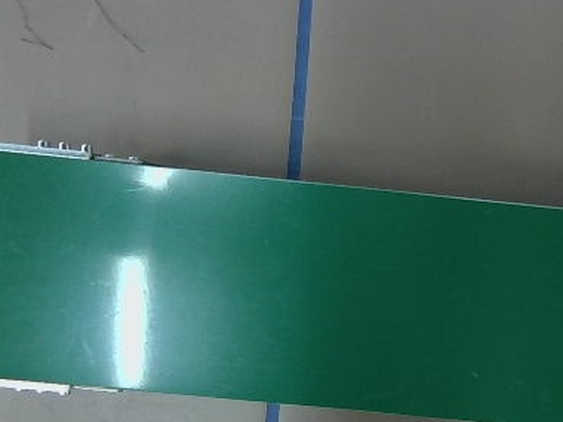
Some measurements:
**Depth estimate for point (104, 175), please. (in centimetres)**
45.9cm.

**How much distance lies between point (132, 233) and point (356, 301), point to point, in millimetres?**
About 154mm apart.

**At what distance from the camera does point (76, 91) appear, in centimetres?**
That's 53.3cm.

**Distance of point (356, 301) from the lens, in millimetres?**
Around 449mm.

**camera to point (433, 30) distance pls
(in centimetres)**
It's about 51.8cm away.

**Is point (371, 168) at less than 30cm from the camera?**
no

